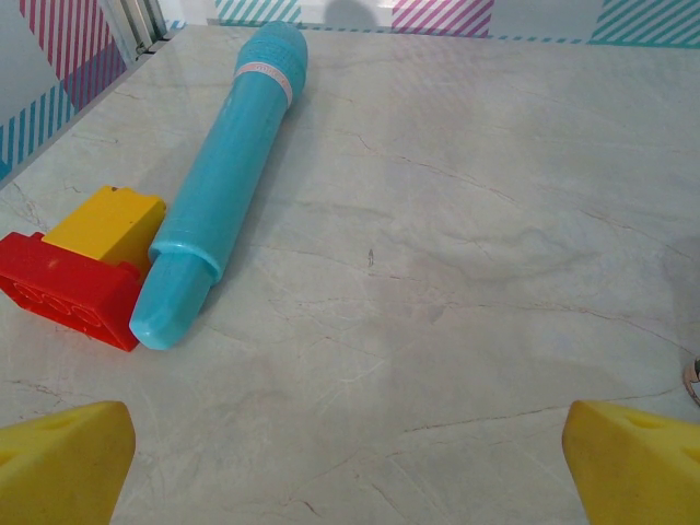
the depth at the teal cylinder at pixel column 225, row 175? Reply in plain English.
The teal cylinder at pixel column 225, row 175 lies at roughly 20.2 cm from the camera.
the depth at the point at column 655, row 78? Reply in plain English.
The point at column 655, row 78 lies at roughly 30.7 cm from the camera.
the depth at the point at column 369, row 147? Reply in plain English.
The point at column 369, row 147 lies at roughly 26.2 cm from the camera.
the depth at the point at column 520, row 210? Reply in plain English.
The point at column 520, row 210 lies at roughly 22.2 cm from the camera.
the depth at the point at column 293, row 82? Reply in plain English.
The point at column 293, row 82 lies at roughly 26.6 cm from the camera.
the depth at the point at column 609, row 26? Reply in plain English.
The point at column 609, row 26 lies at roughly 36.1 cm from the camera.
